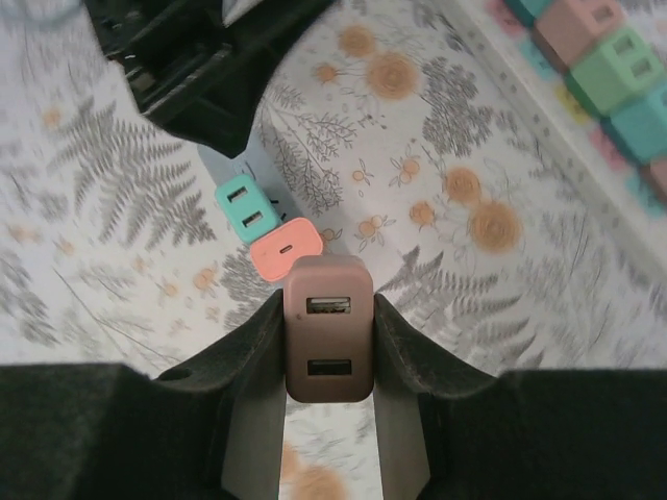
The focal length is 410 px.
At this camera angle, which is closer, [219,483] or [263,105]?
[219,483]

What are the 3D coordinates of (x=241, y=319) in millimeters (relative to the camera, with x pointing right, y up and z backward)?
(-71, -54, -310)

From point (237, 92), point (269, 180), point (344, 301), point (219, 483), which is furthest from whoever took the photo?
point (269, 180)

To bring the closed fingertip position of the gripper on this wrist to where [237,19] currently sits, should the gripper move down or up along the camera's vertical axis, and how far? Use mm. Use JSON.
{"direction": "up", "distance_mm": 119}

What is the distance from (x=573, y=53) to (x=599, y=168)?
82 millimetres

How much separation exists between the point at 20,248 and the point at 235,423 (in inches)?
13.74

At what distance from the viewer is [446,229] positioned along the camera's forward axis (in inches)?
12.51

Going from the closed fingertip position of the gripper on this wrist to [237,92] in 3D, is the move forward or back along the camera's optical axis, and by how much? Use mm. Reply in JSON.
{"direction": "forward", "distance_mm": 61}

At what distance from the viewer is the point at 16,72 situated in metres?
0.336

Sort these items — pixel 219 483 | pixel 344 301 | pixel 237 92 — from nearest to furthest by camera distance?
1. pixel 219 483
2. pixel 344 301
3. pixel 237 92

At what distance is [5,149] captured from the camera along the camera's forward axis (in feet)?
1.075

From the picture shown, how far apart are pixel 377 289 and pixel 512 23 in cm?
22.6

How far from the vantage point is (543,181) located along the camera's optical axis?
12.70 inches

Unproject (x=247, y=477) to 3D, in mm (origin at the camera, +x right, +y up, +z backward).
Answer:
(-16, -41, -73)

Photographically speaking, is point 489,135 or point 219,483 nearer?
point 219,483

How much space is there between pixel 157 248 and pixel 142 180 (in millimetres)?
56

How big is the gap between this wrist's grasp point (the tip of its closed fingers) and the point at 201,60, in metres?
0.115

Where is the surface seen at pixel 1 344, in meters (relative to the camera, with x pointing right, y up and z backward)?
(-0.253, -0.073, -0.308)

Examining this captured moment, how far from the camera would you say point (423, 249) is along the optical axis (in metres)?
0.316

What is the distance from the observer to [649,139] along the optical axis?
26.7 centimetres

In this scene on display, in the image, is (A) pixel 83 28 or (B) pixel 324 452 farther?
(A) pixel 83 28

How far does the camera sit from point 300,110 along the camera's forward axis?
0.330m

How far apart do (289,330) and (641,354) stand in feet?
1.032

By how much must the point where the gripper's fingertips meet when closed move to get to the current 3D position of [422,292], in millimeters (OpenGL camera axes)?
(68, -14, -162)

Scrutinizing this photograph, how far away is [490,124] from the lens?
0.329 meters

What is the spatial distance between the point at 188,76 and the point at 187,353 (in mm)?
208

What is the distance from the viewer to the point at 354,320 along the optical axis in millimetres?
115
